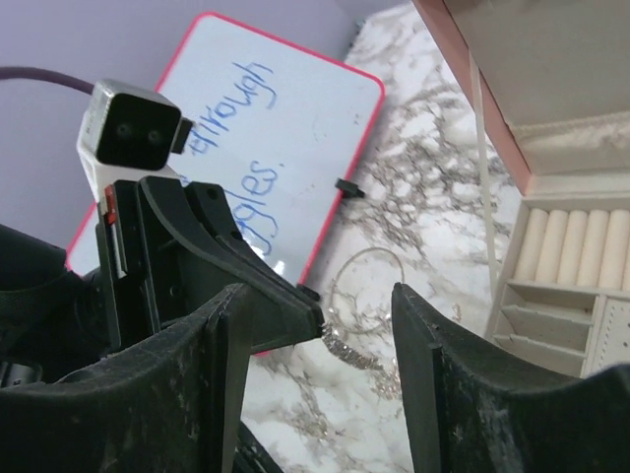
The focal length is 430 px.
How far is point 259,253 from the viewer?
1.854 ft

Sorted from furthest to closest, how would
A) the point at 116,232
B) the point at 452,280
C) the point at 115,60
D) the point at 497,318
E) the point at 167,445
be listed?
1. the point at 115,60
2. the point at 452,280
3. the point at 497,318
4. the point at 116,232
5. the point at 167,445

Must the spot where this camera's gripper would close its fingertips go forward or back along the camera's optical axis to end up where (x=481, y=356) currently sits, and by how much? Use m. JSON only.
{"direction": "back", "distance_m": 0.068}

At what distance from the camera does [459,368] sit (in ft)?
0.242

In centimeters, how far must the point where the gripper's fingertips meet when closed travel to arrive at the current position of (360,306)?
36.0

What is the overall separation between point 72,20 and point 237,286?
2.145 ft

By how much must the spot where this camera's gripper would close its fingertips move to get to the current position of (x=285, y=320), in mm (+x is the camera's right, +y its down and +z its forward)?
(-14, 16, 33)

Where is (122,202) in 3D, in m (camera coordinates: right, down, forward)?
(-0.096, -0.017, 0.218)

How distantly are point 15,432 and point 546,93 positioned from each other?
0.291 meters

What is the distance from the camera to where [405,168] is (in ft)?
1.794

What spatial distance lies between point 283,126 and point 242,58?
0.119 meters

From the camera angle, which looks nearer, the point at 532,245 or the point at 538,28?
the point at 538,28

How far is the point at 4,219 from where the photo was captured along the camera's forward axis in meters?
0.613

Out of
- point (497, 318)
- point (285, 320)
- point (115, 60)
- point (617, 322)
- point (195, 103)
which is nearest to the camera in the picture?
point (285, 320)

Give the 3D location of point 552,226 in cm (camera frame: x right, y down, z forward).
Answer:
(17.2, -0.8, 29.9)

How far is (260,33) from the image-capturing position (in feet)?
2.039

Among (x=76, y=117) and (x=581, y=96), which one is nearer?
(x=581, y=96)

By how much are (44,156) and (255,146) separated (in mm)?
306

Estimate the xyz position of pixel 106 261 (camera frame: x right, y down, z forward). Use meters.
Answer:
(-0.104, 0.013, 0.219)

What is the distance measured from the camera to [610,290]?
0.815 feet

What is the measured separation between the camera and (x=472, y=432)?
5.8 centimetres

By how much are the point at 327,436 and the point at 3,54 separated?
634 mm

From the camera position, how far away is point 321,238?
56.9 cm

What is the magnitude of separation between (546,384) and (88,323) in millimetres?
259

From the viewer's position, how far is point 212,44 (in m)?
0.617

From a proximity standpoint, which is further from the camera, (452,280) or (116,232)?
(452,280)

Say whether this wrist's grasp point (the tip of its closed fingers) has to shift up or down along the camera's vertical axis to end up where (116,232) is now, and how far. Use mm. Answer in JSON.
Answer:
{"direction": "up", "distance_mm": 22}
